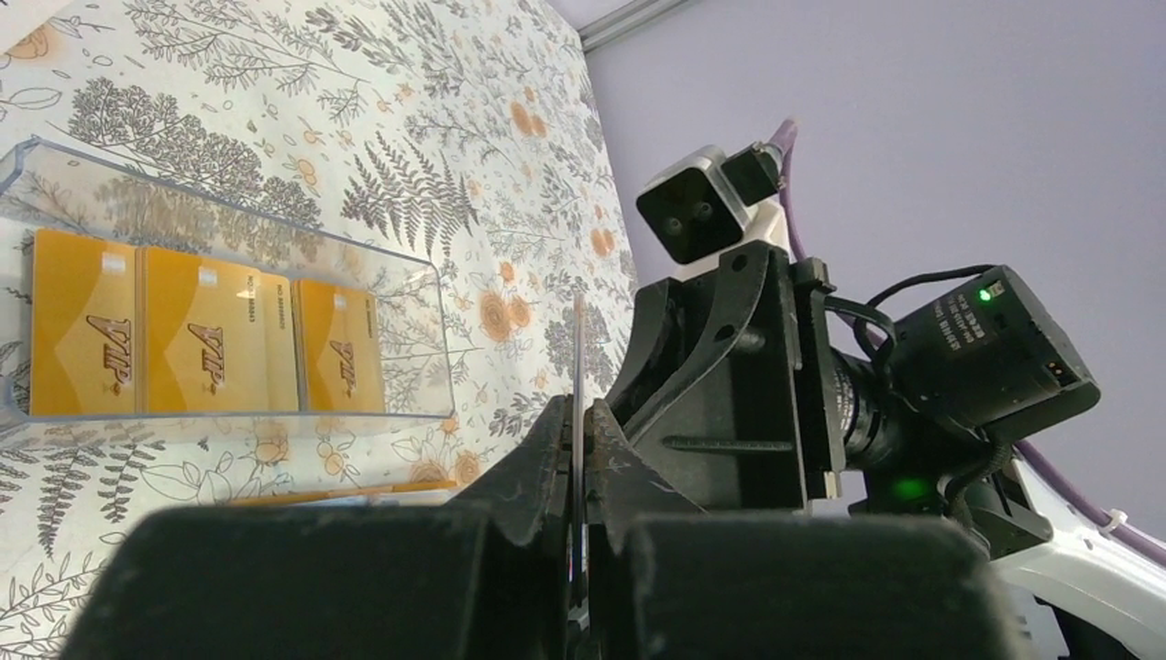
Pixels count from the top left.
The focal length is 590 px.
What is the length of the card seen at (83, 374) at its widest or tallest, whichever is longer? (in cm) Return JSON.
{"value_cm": 7.5}
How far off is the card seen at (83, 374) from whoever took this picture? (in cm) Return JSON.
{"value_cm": 23.2}
